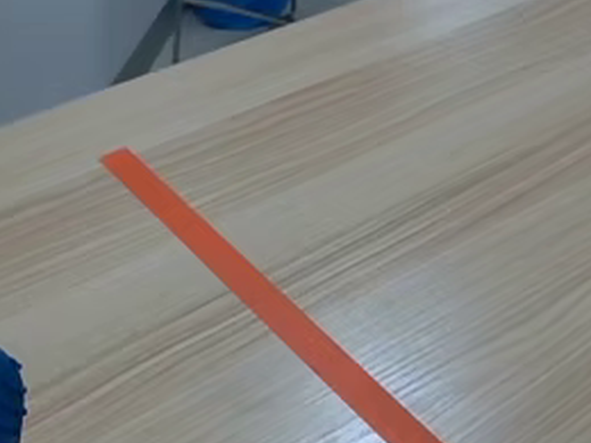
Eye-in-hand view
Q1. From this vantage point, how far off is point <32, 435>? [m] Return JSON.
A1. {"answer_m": 0.376}

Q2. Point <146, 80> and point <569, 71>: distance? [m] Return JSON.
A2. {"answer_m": 0.275}

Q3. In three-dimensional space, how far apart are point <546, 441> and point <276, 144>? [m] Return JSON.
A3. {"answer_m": 0.240}

